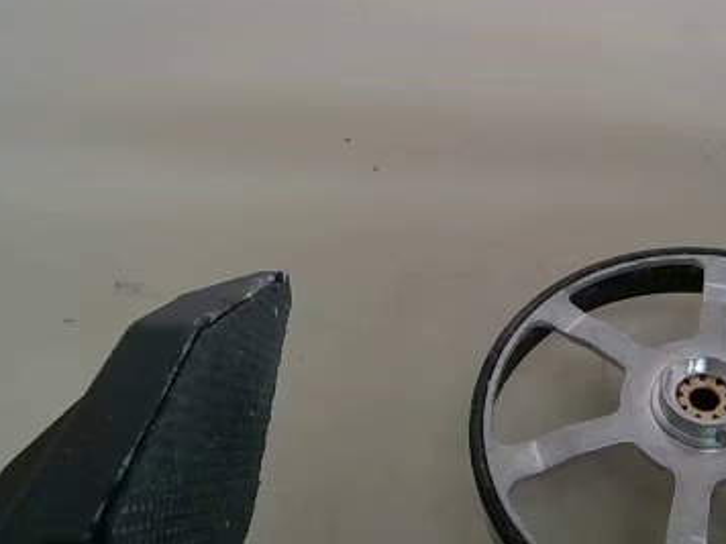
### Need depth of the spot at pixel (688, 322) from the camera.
around 17.0 centimetres

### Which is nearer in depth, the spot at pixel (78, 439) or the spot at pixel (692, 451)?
the spot at pixel (78, 439)

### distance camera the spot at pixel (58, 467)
around 6.5 centimetres

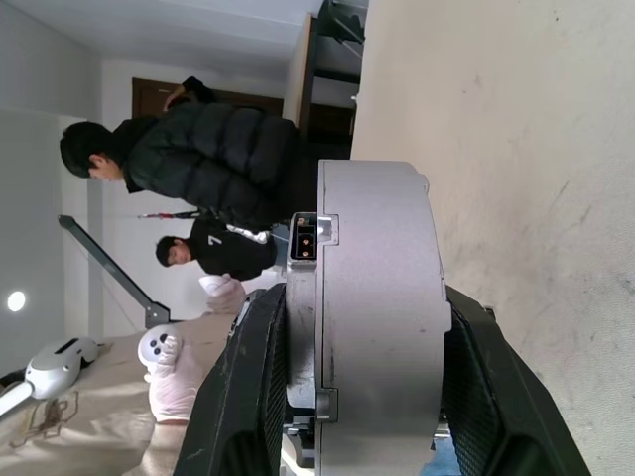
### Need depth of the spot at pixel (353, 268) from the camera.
around 7.7 centimetres

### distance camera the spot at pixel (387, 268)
around 7.7 centimetres

